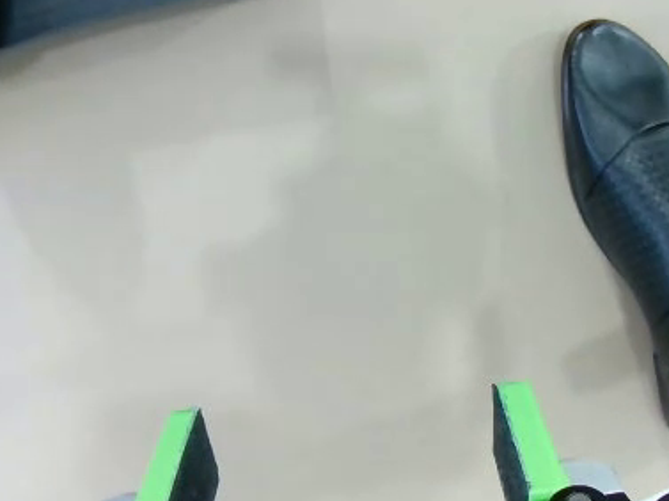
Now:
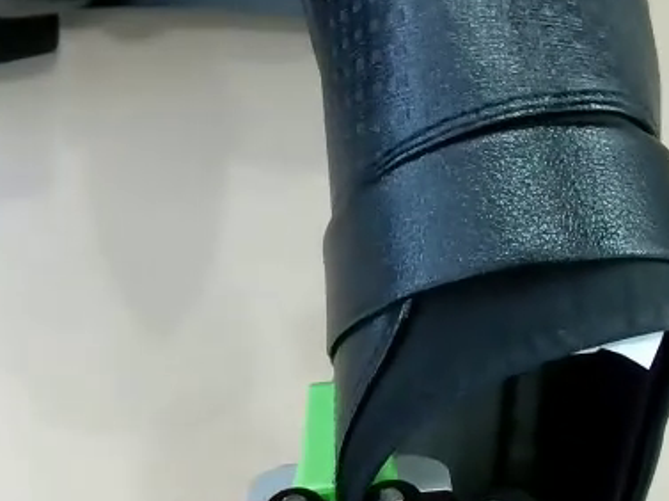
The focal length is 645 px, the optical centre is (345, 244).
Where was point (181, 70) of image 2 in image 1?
[66, 87]
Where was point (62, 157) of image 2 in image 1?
out of view
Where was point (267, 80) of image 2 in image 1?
[143, 72]
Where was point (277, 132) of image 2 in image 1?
[167, 114]
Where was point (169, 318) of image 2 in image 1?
[125, 310]
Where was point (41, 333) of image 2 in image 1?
[17, 364]
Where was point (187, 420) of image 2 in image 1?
[170, 394]
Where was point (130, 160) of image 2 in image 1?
[45, 182]
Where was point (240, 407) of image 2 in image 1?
[212, 367]
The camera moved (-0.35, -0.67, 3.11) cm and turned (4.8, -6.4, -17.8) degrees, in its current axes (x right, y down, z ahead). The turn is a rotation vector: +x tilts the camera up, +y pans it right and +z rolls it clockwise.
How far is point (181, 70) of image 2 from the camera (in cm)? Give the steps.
Match in image 1: (66, 87)
Lens distortion: too large to triangulate
Depth ≈ 32.3 cm
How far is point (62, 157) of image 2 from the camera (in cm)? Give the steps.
Match in image 1: out of view, so can't triangulate
Depth ≈ 33.7 cm
